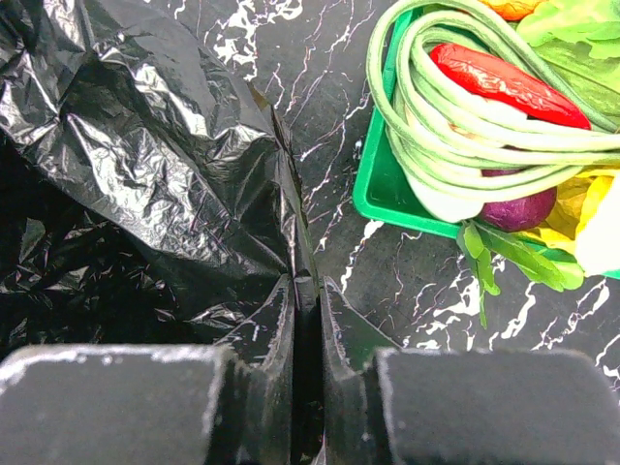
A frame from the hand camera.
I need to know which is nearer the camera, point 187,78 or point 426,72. Point 187,78.
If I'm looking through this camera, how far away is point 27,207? It's roughly 235 mm from the lens.
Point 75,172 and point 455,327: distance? approx 369 mm
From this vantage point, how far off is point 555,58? I'd estimate 324 mm.
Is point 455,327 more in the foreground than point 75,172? No
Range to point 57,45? About 115 mm.
